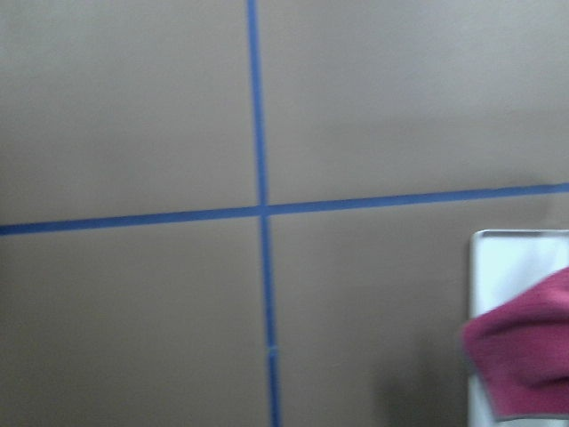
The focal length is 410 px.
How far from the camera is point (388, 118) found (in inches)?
16.98

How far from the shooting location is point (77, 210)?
0.402 meters

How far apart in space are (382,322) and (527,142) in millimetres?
246

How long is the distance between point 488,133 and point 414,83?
95 mm

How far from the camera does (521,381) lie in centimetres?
30.0

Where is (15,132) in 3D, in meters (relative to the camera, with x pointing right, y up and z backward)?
(-0.263, 0.082, -0.402)

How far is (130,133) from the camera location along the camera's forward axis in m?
0.410

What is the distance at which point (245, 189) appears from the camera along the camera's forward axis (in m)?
0.416

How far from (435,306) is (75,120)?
40.6 cm

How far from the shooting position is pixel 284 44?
428 mm

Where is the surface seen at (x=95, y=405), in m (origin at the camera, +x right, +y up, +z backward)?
(-0.180, -0.180, -0.393)

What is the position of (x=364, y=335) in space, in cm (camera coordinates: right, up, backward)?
(8.0, -12.1, -41.6)

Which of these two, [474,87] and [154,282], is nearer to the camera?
[154,282]

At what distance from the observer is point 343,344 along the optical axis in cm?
41.4

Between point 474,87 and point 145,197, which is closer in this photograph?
point 145,197

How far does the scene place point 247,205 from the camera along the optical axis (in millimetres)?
415

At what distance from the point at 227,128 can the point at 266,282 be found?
16.0 centimetres

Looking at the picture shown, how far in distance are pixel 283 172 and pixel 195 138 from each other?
0.094 metres

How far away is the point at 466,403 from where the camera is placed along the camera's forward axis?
418 mm

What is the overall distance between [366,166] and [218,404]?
278mm

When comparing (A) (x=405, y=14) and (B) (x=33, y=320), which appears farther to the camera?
(A) (x=405, y=14)
